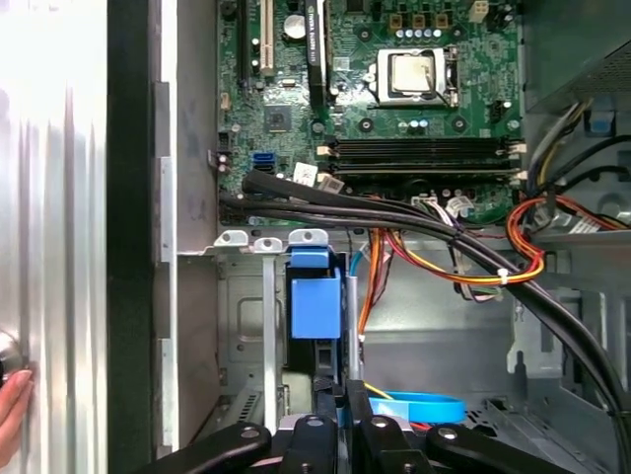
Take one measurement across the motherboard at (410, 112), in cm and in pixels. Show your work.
Actual size ≈ 24.3 cm
Endpoints: (219, 112), (520, 112)
Size in the image = 520 − 219 = 301 px
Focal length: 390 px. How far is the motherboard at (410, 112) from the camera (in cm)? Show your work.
Depth = focal length × actual size / size in the image = 390 × 24.3 / 301 = 31.5 cm
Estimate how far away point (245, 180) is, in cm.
26.1
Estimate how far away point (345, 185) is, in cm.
30.1
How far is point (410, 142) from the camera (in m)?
0.305
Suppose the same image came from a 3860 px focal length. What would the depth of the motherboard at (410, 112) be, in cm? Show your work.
Depth = focal length × actual size / size in the image = 3860 × 24.3 / 301 = 311.6 cm
